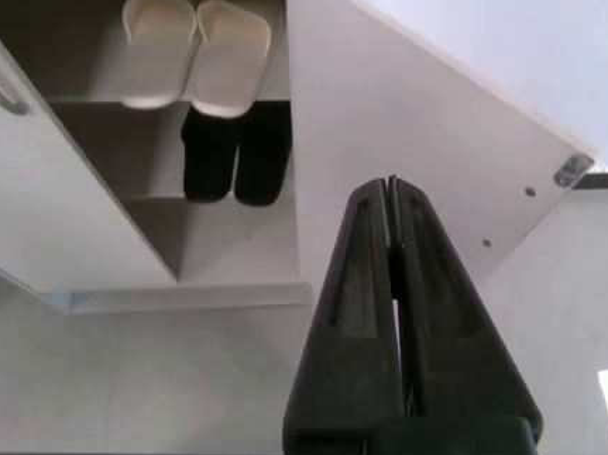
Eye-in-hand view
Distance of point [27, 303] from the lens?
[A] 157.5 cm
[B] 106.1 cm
[B] 106.1 cm
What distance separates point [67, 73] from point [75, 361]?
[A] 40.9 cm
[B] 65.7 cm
[B] 65.7 cm
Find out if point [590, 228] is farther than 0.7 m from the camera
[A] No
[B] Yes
[B] Yes
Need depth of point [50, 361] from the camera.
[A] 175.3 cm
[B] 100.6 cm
[B] 100.6 cm
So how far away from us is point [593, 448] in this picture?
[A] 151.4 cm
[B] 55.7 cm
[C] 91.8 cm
[C] 91.8 cm
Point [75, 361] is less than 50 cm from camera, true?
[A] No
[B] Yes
[A] No
